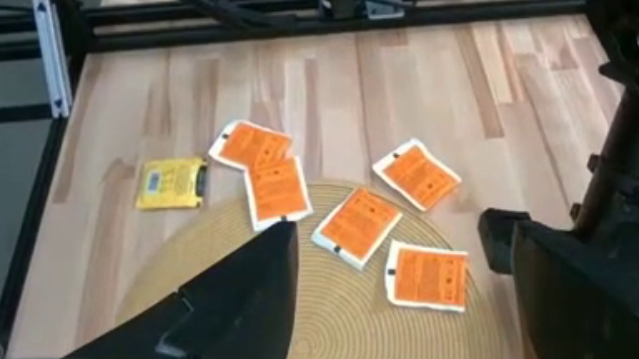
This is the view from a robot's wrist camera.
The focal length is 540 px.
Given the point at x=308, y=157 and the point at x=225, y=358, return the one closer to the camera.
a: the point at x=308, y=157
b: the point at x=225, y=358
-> b
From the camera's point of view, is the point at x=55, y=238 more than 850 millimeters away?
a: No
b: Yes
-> a
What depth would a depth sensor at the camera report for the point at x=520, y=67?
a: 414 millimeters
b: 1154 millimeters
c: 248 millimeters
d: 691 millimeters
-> d
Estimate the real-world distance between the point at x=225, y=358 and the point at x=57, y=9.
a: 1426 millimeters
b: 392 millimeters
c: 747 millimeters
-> c
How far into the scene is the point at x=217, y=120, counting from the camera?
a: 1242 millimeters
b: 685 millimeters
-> b
